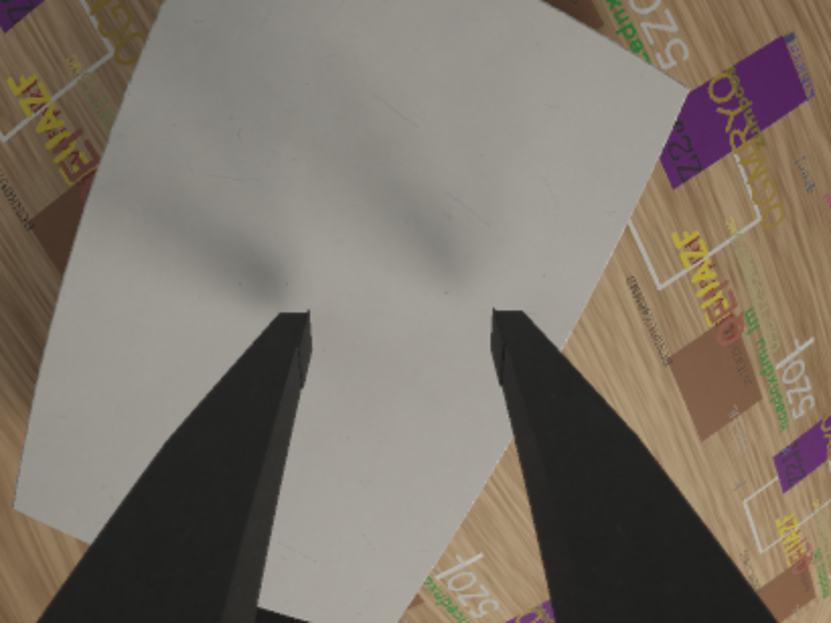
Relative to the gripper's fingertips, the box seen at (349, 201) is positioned 1.3 cm to the left, 3.0 cm up and 1.4 cm forward.
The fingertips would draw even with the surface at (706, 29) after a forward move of 7.8 cm.
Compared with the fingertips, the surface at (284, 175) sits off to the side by 3.0 cm to the left.
